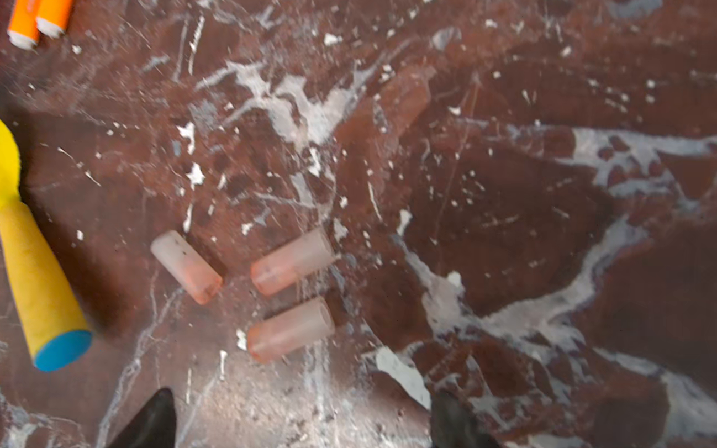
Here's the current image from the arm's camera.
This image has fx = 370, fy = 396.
* **depth of the spot at (372, 326):** 0.16m
* **depth diff the spot at (120, 43) - the spot at (285, 278):** 0.04m
* **the spot at (378, 321) depth from viewpoint:** 0.16m
* **distance from the spot at (370, 369) to the spot at (120, 43):** 0.22m
